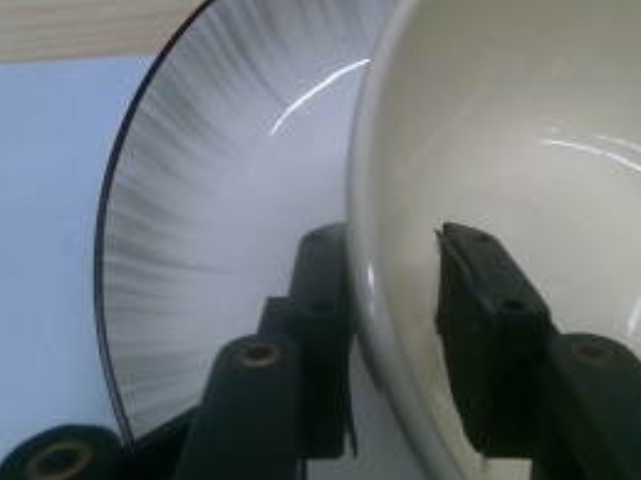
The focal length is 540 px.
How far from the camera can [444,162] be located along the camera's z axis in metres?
0.123

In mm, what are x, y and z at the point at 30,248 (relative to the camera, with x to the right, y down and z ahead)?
(-69, 2, 131)

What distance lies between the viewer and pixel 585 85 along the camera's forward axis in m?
0.125

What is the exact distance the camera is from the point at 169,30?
0.180 meters

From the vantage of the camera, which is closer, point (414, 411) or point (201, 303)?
point (414, 411)

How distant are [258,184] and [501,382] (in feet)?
0.264

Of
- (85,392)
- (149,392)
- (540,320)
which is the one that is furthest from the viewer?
(85,392)

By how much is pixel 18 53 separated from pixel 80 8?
0.081ft

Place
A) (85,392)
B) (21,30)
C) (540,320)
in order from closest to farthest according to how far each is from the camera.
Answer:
(540,320) < (85,392) < (21,30)

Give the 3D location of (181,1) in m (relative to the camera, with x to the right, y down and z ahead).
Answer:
(-0.047, -0.081, 0.184)

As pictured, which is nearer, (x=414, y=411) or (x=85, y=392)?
(x=414, y=411)

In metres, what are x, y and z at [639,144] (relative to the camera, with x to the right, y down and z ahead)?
(0.077, -0.023, 0.125)

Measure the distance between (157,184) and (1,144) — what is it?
0.053 meters

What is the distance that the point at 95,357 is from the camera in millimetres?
125

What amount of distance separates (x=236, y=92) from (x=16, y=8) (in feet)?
0.328

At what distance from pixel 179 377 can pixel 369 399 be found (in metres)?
0.038

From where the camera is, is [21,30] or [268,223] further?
[21,30]

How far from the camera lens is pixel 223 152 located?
5.06 inches

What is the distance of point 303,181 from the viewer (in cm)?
13.6

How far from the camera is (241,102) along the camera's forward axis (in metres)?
0.131

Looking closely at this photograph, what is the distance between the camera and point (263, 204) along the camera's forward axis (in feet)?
0.430

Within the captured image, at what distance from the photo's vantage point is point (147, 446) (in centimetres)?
6.3

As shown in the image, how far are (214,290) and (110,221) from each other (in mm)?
28
